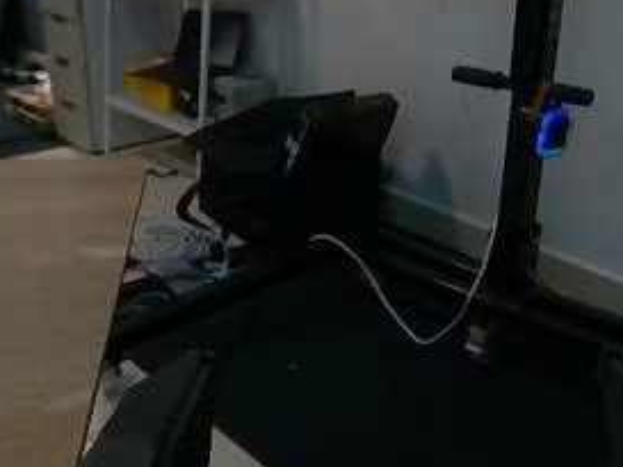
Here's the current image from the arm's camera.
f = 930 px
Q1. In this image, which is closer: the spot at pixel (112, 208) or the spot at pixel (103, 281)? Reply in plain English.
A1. Of the spot at pixel (103, 281) and the spot at pixel (112, 208), the one nearer the lens is the spot at pixel (103, 281).

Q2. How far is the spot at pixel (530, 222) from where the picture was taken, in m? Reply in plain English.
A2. From where the picture was taken, the spot at pixel (530, 222) is about 1.52 m away.

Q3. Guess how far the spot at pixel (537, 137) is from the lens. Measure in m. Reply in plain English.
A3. The camera sees the spot at pixel (537, 137) at a depth of 1.38 m.

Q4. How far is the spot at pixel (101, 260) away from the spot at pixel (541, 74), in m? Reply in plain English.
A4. The spot at pixel (101, 260) and the spot at pixel (541, 74) sit about 0.98 m from each other.

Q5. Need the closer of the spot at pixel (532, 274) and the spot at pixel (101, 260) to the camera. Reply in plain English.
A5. Comparing how far the spot at pixel (532, 274) and the spot at pixel (101, 260) are from the camera, the nearer is the spot at pixel (101, 260).

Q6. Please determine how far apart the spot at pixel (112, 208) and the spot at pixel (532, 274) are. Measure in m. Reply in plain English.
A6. Measured point to point, the spot at pixel (112, 208) and the spot at pixel (532, 274) are 1.11 m apart.

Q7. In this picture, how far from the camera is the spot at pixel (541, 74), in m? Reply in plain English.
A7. The z-distance from the camera to the spot at pixel (541, 74) is 1.36 m.

